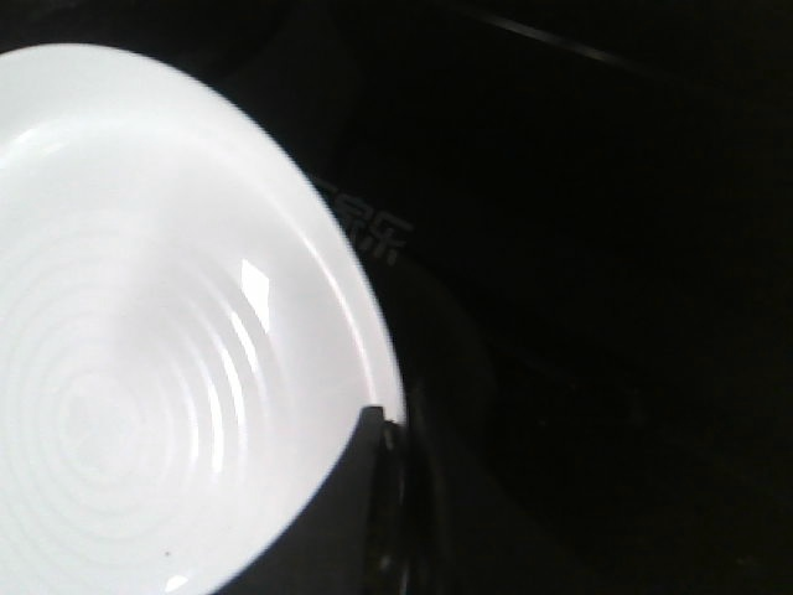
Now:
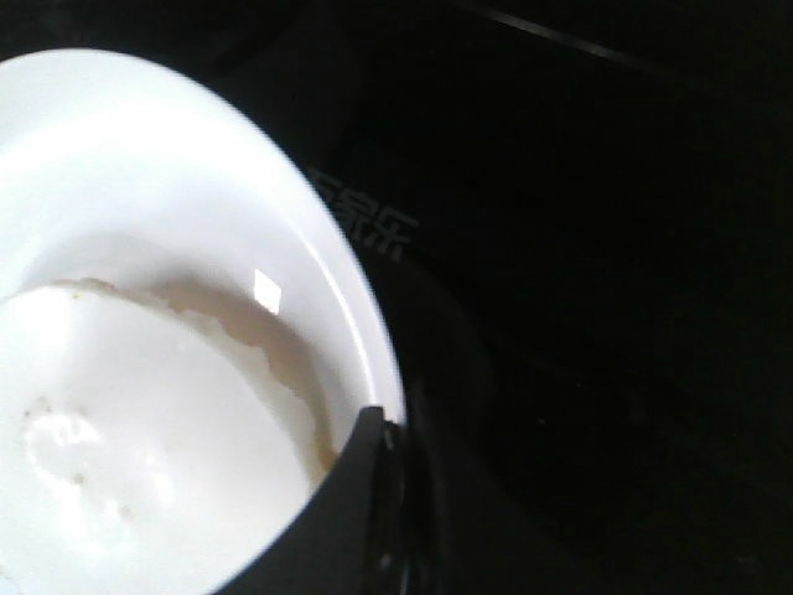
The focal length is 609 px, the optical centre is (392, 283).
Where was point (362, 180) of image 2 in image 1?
[358, 185]
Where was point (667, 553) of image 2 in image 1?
[657, 553]
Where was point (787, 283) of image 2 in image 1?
[775, 286]
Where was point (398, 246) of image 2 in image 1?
[393, 250]
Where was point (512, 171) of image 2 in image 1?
[505, 176]
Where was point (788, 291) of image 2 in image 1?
[776, 295]
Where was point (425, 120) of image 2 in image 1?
[420, 126]
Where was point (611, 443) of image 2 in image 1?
[602, 444]
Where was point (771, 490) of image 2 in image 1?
[759, 490]
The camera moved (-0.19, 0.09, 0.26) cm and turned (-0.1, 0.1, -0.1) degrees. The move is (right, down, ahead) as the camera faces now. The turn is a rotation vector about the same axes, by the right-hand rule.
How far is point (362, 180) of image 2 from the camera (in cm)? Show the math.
Same point in image 1: (358, 185)
Lens distortion: small
Corrected for the turn = (358, 185) rotated by (0.1, -0.1, 0.1) degrees = (357, 184)
Disparity in x = 357 - 362 = -5 px, too small to triangulate
Depth by eye: about 20.3 cm
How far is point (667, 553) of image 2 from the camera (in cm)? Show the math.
Same point in image 1: (657, 553)
Lens distortion: small
Corrected for the turn = (657, 553) rotated by (0.1, -0.1, 0.1) degrees = (655, 552)
Disparity in x = 655 - 667 = -12 px
Pixels from centre = 655 - 392 = 263 px
Depth = (focal length * move right - pixels from centre * move ahead) / disparity = (609 * (-0.19) - 263 * 0.26) / (-12) = (-115.71 - 68.38) / (-12) = -184.09 / (-12) = 15.3 cm
